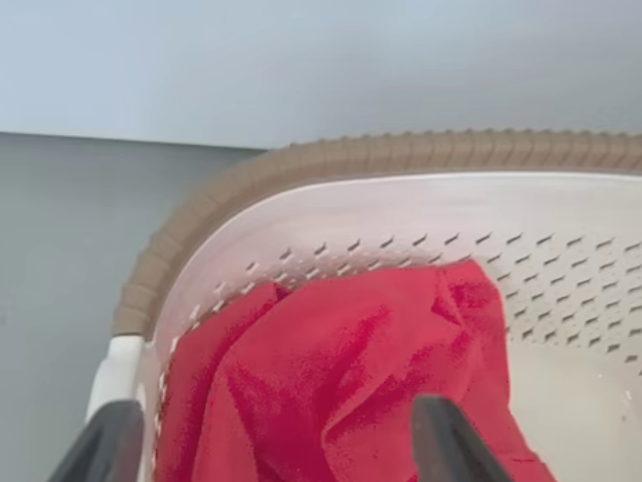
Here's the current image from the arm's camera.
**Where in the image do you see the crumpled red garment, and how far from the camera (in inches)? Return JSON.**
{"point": [303, 463], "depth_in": 8.2}

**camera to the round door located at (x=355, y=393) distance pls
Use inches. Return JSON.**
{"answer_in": null}

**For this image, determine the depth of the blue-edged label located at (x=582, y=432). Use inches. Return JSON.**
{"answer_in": null}

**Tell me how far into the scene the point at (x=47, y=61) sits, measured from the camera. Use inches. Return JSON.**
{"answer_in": 10.1}

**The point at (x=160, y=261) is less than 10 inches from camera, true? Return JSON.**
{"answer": true}

